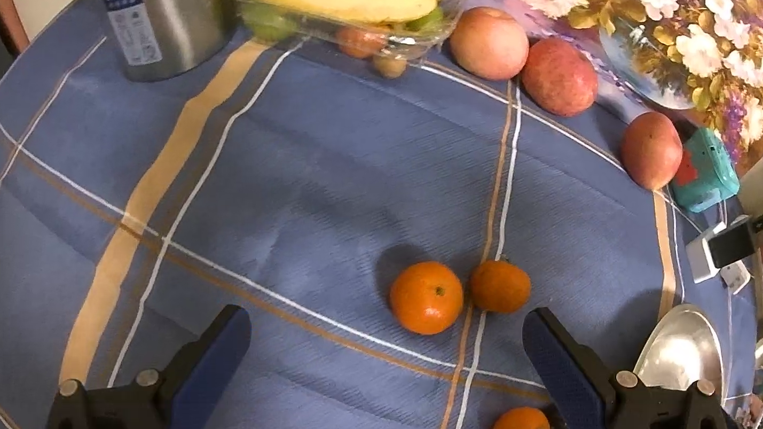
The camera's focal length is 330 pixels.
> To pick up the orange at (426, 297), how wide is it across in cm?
3.9
